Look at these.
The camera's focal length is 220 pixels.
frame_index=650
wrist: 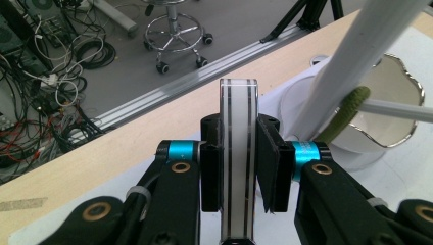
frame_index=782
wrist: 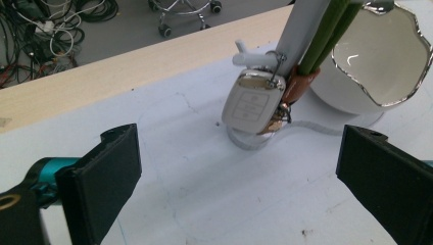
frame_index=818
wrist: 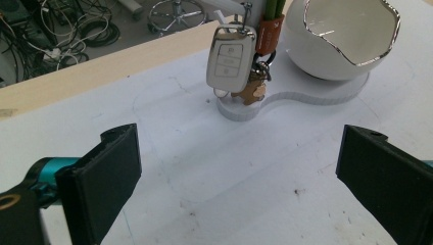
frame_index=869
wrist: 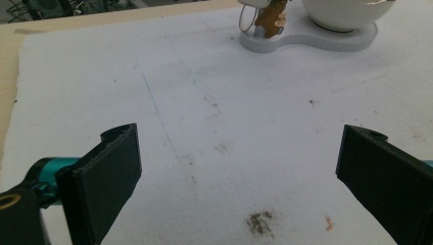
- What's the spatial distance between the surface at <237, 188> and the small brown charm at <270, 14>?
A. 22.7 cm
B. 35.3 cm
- A. 22.7 cm
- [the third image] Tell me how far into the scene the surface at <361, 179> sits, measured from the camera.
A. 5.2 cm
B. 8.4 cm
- B. 8.4 cm
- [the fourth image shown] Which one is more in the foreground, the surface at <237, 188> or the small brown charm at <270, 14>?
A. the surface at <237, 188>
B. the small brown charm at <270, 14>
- A. the surface at <237, 188>
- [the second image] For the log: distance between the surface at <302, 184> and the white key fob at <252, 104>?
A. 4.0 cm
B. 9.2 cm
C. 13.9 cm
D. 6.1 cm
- C. 13.9 cm
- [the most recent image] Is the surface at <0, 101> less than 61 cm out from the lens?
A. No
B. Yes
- B. Yes
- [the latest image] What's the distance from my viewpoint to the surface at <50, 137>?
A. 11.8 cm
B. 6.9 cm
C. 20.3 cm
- C. 20.3 cm
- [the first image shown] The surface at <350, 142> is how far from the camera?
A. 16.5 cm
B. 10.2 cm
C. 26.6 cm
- C. 26.6 cm
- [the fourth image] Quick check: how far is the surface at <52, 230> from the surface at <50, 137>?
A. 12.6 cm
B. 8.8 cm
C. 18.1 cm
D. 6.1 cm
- B. 8.8 cm
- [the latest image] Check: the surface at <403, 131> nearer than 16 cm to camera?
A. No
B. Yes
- A. No
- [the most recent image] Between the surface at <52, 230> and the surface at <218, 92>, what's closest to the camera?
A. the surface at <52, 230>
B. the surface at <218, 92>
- A. the surface at <52, 230>
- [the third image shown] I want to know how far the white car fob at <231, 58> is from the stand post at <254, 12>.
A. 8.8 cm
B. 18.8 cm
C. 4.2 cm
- C. 4.2 cm
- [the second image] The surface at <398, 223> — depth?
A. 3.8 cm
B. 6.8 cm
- B. 6.8 cm
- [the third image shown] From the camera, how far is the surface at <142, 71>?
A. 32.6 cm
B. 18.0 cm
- A. 32.6 cm
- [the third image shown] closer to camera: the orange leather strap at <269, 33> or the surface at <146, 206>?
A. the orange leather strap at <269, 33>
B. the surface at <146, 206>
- A. the orange leather strap at <269, 33>
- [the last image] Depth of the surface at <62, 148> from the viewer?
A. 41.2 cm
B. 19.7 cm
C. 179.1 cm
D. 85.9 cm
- B. 19.7 cm
